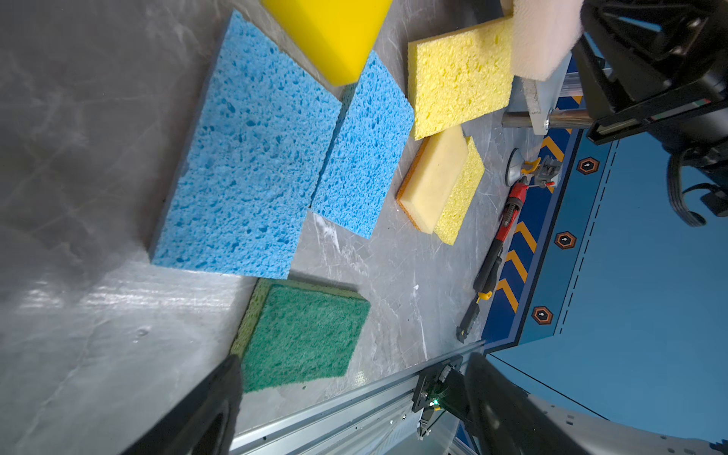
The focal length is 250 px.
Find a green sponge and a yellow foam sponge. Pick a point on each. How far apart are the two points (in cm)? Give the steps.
Green sponge: pixel (299, 330), depth ≈ 18.9 cm
Yellow foam sponge: pixel (458, 63), depth ≈ 22.8 cm
Offset in the image plane ≈ 24.7 cm
Depth offset = 22.8 - 18.9 = 3.9 cm
Straight-line distance = √(offset in the image plane² + depth offset²) = √(24.7² + 3.9²) = 25.0 cm
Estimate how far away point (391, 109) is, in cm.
21.4
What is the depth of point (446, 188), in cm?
30.5
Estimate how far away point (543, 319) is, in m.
0.677
